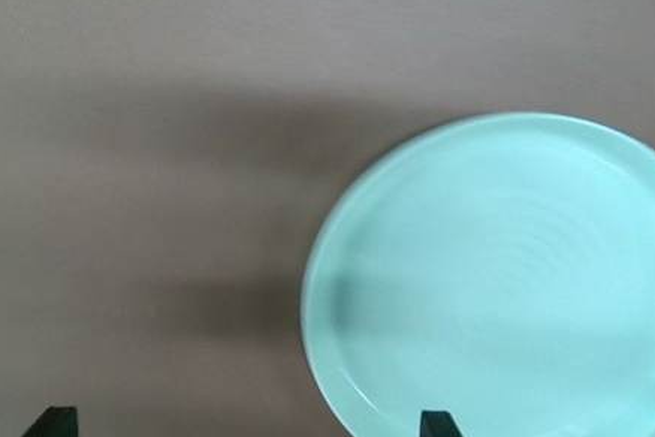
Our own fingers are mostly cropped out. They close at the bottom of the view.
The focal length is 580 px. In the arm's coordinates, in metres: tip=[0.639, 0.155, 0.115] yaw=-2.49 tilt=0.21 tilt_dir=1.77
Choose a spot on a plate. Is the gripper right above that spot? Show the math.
Plate: at (524, 276)
Going straight down, the gripper lands at: (288, 267)
Error right in the image ≈ 0.108 m
Error up in the image ≈ -0.002 m
Image right, in the arm's axes = (cos(yaw), sin(yaw)) = (cos(-2.49), sin(-2.49)) = (-0.795, -0.606)
Image up, in the arm's axes = (-sin(yaw), cos(yaw)) = (0.606, -0.795)
Move = error right × image right + error up × image up = 0.108 × (-0.795, -0.606) + (-0.002) × (0.606, -0.795) = (-0.087, -0.064) m
New position = tip + move = (0.639, 0.155) + (-0.087, -0.064) = (0.552, 0.091) m
Distance to move = √((-0.087)² + (-0.064)²) = 0.108 m
Lined up (within 0.02 m)? 0.108 ≥ 0.02, so no
